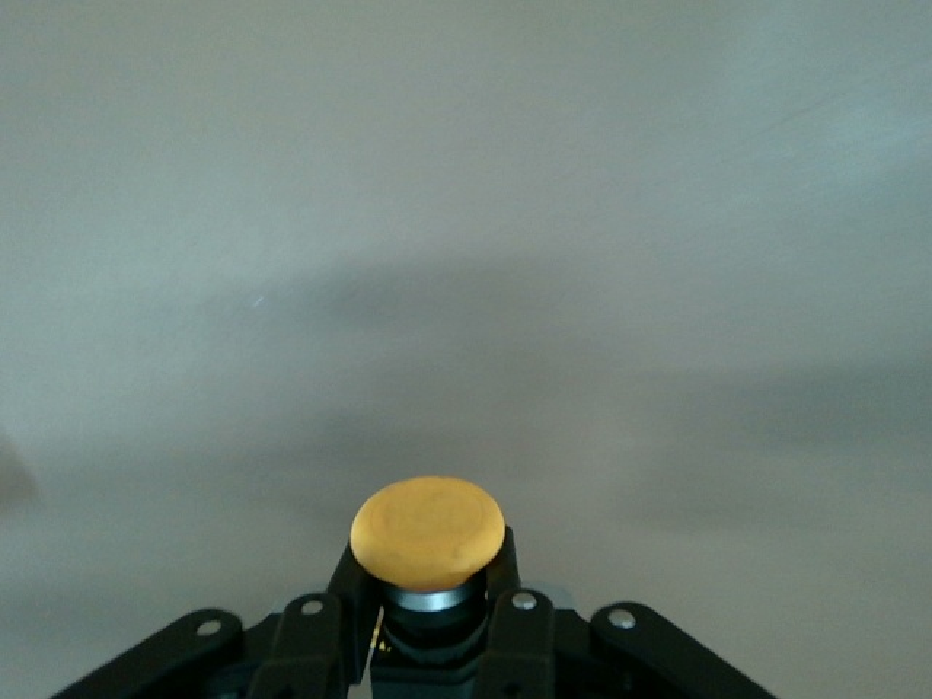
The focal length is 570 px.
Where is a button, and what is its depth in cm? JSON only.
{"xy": [428, 530], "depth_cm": 13.5}
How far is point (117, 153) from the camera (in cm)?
30.5
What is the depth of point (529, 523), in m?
0.30
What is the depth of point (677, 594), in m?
0.29
